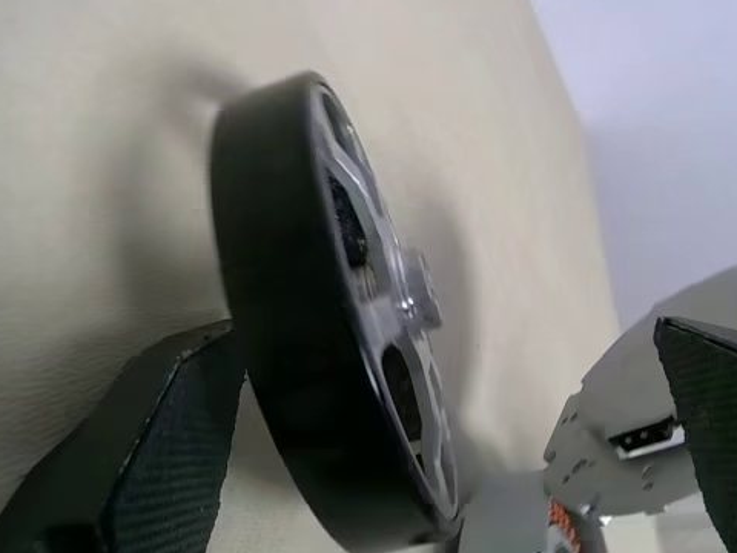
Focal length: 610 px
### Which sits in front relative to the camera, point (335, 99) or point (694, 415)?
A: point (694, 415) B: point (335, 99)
A

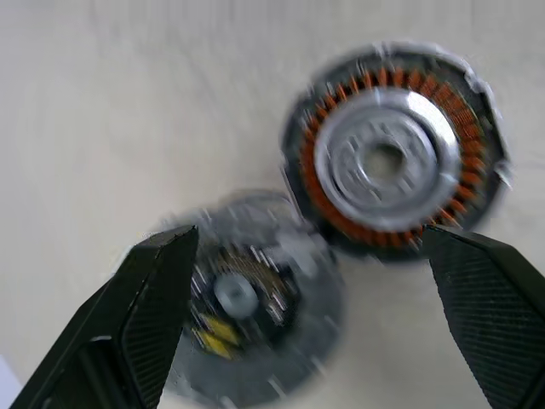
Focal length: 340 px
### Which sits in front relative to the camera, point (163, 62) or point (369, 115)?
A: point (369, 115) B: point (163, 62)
A

